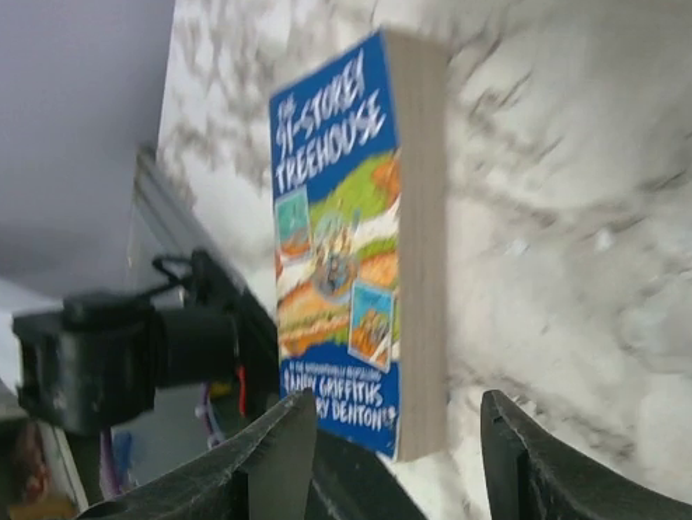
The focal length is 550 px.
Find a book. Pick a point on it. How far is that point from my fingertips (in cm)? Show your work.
Where the fingertips would meet: pixel (395, 404), depth ≈ 14.9 cm
Book: pixel (359, 163), depth ≈ 26.7 cm
Ahead = object depth - fingertip depth = 26.7 - 14.9 = 11.8 cm
Right of the fingertips ≈ -2.3 cm
Down from the fingertips ≈ -10.2 cm
Total distance = √(ahead² + right² + down²) = √(11.8² + (-2.3)² + (-10.2)²) = 15.8 cm
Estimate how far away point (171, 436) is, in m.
0.595
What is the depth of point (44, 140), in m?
0.534
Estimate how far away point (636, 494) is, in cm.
7.8
